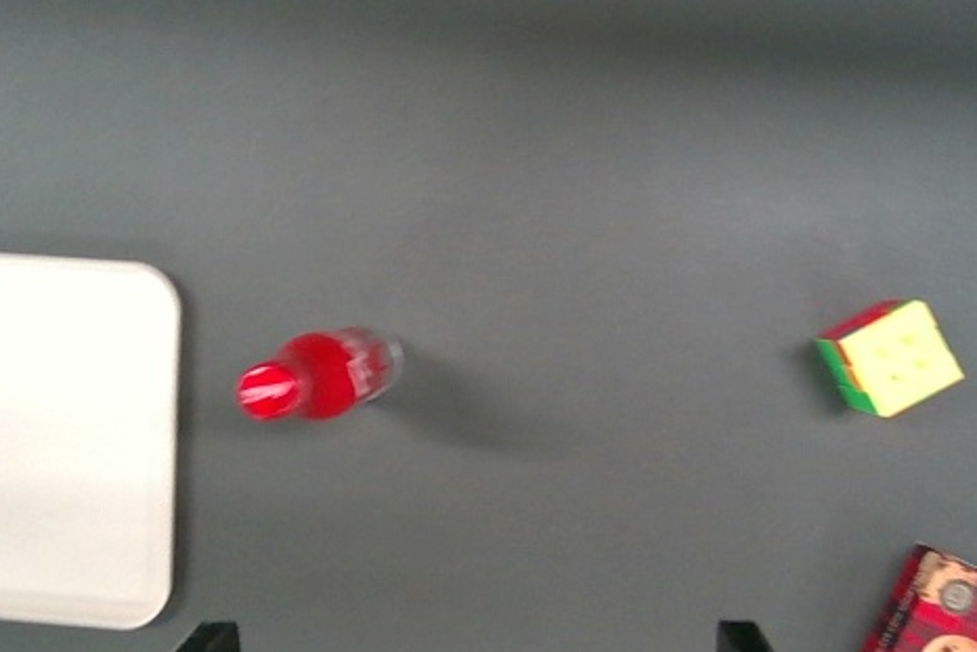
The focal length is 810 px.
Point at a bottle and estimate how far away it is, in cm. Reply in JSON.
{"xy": [323, 374], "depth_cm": 44.2}
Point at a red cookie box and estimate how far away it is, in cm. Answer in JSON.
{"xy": [957, 640], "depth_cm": 53.4}
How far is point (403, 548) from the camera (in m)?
0.588
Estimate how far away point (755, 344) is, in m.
0.566
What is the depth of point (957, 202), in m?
0.553
